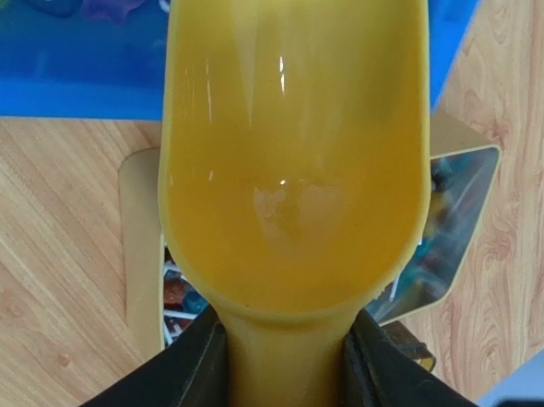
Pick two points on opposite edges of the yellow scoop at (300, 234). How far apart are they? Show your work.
True size ~ 5.1 cm
Opposite edges: (164, 234), (421, 234)
Apparent size = 421 - 164 = 257 px
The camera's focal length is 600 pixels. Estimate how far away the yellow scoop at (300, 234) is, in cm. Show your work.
Depth = focal length * true size / apparent size = 600 * 5.1 / 257 = 11.9 cm
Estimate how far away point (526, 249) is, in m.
0.505
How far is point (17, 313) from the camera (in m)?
0.273
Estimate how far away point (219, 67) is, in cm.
12.7
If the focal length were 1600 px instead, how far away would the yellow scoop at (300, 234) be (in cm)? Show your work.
Depth = focal length * true size / apparent size = 1600 * 5.1 / 257 = 31.8 cm
